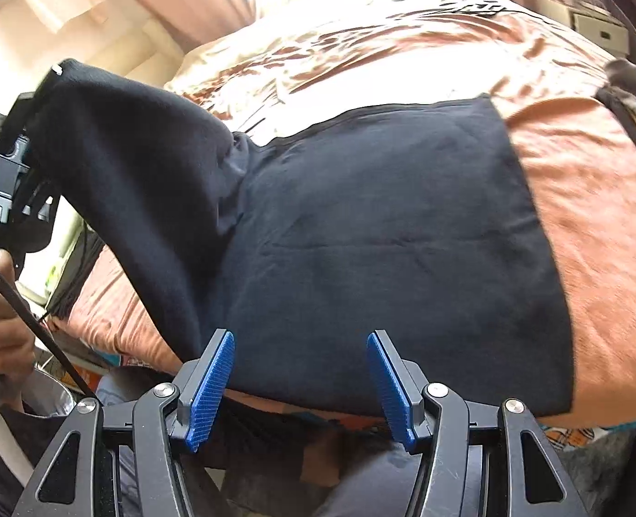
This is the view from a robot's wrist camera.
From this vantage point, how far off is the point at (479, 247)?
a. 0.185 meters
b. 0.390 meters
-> a. 0.185 meters
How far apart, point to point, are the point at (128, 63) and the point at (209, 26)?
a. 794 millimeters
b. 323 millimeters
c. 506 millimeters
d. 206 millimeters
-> c. 506 millimeters
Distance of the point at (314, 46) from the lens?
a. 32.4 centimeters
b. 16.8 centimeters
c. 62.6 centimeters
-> c. 62.6 centimeters
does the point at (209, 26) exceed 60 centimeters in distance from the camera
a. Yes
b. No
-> a. Yes
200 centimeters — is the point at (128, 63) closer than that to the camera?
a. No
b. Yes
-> b. Yes
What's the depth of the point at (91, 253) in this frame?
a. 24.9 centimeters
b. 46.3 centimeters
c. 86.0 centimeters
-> b. 46.3 centimeters
